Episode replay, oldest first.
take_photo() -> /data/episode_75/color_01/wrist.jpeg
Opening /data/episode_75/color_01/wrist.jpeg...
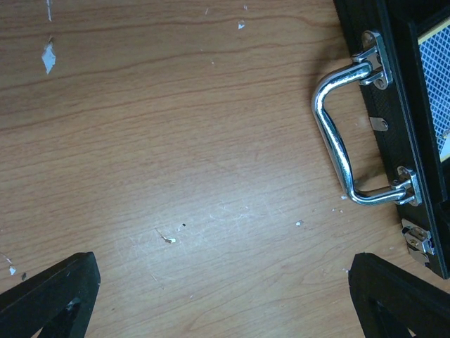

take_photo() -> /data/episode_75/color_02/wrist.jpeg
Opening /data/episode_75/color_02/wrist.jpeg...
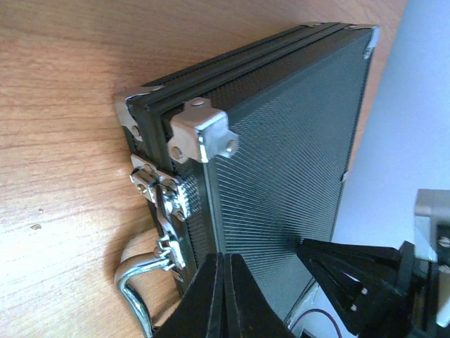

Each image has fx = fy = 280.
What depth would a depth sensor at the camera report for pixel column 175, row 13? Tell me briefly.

Looks like 14.9 cm.

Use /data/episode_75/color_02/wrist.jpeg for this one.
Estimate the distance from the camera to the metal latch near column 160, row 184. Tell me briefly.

It's roughly 13.6 cm from the lens.

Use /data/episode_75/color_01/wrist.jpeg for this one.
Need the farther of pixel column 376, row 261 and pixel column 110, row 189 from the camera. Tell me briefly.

pixel column 110, row 189

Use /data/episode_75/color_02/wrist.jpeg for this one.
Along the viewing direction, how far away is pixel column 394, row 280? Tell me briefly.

Looks like 19.5 cm.

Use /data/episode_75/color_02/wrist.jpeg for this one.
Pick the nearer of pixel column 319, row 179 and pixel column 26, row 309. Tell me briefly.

Closer: pixel column 26, row 309

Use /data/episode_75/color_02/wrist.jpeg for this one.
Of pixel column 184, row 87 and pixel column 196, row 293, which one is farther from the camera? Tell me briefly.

Pixel column 184, row 87 is the more distant one.

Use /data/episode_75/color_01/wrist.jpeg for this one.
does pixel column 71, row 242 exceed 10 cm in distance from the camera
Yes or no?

yes

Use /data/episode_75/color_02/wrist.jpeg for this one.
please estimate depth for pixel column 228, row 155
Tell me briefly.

I'd say 11.9 cm.

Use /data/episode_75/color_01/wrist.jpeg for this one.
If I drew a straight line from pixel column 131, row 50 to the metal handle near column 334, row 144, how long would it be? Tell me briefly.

It's about 13.8 cm.

